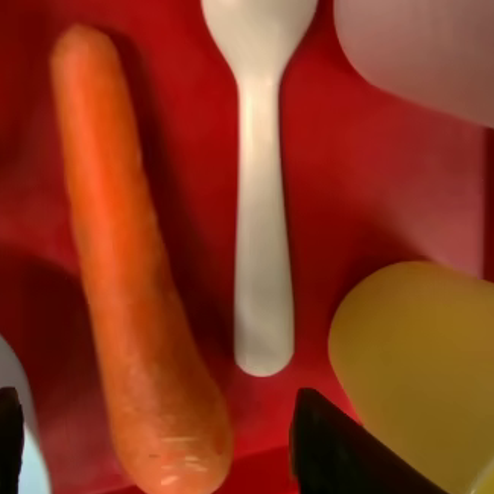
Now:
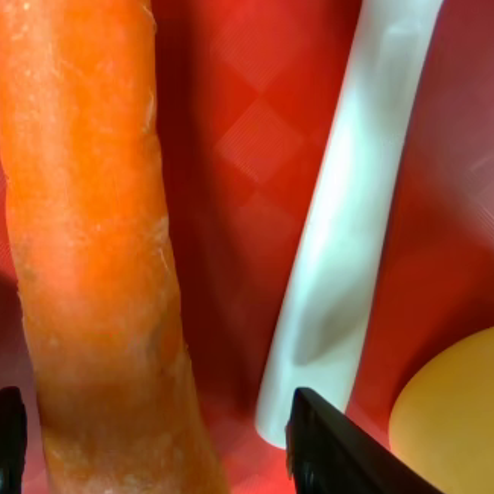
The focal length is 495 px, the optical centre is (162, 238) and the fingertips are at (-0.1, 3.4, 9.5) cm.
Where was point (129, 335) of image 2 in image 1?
[141, 274]
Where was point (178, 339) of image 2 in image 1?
[170, 282]
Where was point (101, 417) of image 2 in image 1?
[132, 323]
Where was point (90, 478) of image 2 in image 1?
[130, 367]
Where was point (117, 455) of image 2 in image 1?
[143, 350]
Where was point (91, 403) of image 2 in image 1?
[126, 315]
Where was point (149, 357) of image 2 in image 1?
[154, 288]
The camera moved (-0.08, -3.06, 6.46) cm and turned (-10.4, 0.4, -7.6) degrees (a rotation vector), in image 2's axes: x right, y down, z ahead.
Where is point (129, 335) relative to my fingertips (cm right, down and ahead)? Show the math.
In image 1: (141, 274)
Lens distortion: small
Corrected for the turn = (141, 274) rotated by (10.4, -0.4, 7.6) degrees = (139, 181)
Parallax in y = 181 - 335 = -154 px
Pixels from centre = 181 - 238 = -57 px
Depth = (focal length × move down - pixels from centre × move ahead) / parallax = (495 × (-3.06) - (-57) × 6.46) / (-154) = (-1514.7 - (-368.22)) / (-154) = -1146.48 / (-154) = 7.4 cm
Right of the camera = (x - centre x) × depth / focal length = (129 - 162) × 7.4 / 495 = -0.5 cm
Down from the camera = (y - centre y) × depth / focal length = (335 - 238) × 7.4 / 495 = 1.5 cm
From the fingertips = (right, down, depth) - fingertips = (-0.5, 1.5, 7.4) - (-0.1, 3.4, 9.5) = (-0.4, -1.9, -2.1) cm
Would the fingertips close on that exact spot? no
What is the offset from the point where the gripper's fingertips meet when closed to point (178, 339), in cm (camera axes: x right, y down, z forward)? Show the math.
In image 1: (170, 282)
Lens distortion: small
Corrected for the turn = (170, 282) rotated by (10.4, -0.4, 7.6) degrees = (167, 193)
Parallax in y = 193 - 339 = -146 px
Pixels from centre = 193 - 238 = -45 px
Depth = (focal length × move down - pixels from centre × move ahead) / parallax = (495 × (-3.06) - (-45) × 6.46) / (-146) = (-1514.7 - (-290.7)) / (-146) = -1224 / (-146) = 8.4 cm
Right of the camera = (x - centre x) × depth / focal length = (178 - 162) × 8.4 / 495 = 0.3 cm
Down from the camera = (y - centre y) × depth / focal length = (339 - 238) × 8.4 / 495 = 1.7 cm
From the fingertips = (right, down, depth) - fingertips = (0.3, 1.7, 8.4) - (-0.1, 3.4, 9.5) = (0.4, -1.7, -1.1) cm
Would the fingertips close on that exact spot? no
